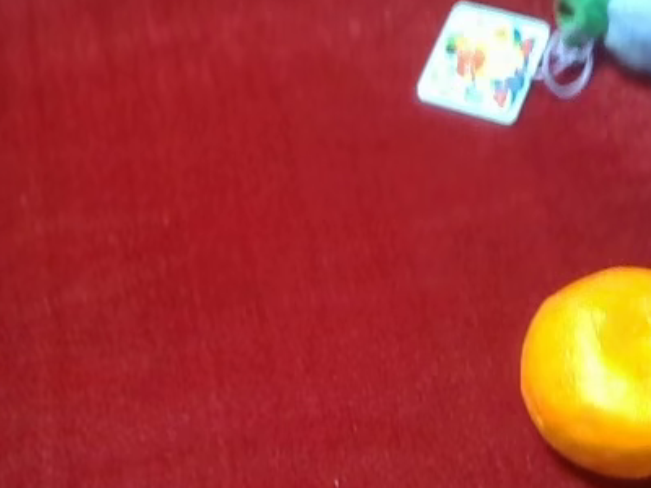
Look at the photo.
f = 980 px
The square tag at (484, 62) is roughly 0.050 m across.
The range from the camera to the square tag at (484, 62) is 0.470 m.
